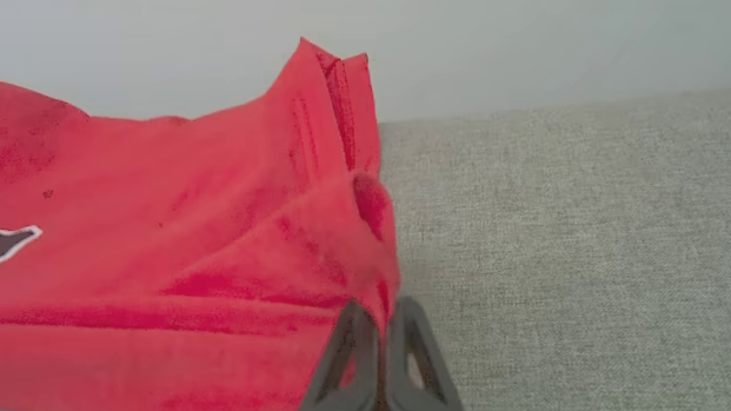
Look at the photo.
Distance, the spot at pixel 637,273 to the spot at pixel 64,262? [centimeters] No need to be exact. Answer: 20 centimeters
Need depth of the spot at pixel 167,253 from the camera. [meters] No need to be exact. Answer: 0.19 meters
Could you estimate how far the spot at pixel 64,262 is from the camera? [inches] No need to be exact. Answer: 8 inches
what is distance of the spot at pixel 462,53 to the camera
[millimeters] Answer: 438 millimeters
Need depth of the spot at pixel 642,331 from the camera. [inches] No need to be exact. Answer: 7 inches
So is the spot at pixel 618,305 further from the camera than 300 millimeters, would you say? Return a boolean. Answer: False
